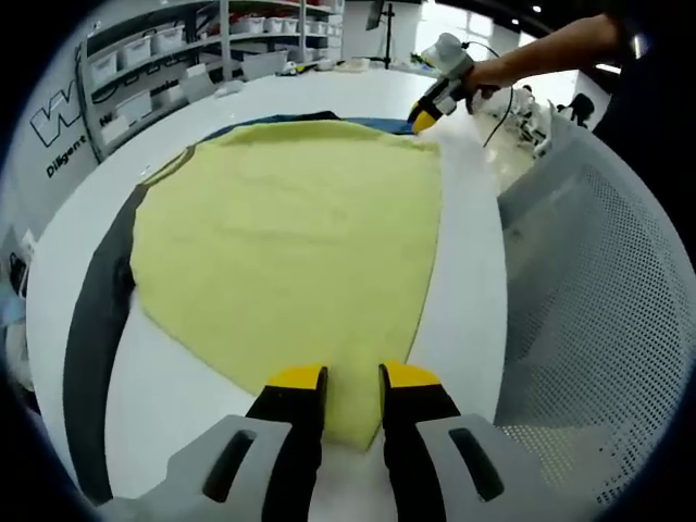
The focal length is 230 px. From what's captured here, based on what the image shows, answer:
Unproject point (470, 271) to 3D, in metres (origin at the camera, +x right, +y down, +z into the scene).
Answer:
(0.098, 0.009, 0.176)

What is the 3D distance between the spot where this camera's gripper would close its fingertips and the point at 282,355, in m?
0.042

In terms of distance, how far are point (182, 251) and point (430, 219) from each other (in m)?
0.237

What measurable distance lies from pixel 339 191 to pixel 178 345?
0.662 ft

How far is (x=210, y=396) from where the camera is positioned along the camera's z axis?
0.105 metres

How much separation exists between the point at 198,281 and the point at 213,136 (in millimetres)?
305

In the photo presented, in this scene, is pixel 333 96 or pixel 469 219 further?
pixel 333 96

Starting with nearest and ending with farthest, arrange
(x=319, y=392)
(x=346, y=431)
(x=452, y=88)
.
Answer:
(x=319, y=392) → (x=346, y=431) → (x=452, y=88)

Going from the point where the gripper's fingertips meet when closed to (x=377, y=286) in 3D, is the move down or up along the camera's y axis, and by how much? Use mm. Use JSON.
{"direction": "up", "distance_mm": 32}

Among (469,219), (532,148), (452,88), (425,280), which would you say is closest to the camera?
(425,280)

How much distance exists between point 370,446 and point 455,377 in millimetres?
68

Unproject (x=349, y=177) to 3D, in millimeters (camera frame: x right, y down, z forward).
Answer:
(-4, -92, 247)

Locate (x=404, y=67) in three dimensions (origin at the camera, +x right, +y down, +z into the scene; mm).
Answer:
(703, -2645, 2305)

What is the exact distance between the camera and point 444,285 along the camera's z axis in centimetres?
16.7

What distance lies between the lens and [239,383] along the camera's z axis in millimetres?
114

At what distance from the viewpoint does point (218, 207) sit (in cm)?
20.9

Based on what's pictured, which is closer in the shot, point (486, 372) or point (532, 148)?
point (486, 372)

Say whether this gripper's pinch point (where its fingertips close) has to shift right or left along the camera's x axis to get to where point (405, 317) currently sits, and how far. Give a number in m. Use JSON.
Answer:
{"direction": "right", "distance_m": 0.038}

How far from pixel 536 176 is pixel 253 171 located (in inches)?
13.57

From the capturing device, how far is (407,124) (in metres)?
0.382

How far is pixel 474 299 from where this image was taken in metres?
0.160

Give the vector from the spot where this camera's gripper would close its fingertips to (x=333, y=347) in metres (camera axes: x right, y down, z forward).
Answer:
(-0.009, 0.003, 0.010)

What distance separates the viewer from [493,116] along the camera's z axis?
3.324m

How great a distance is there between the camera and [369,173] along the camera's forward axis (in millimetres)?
255

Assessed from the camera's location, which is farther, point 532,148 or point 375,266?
point 532,148

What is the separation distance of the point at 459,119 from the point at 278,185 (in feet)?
1.751

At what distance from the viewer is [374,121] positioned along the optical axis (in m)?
0.384
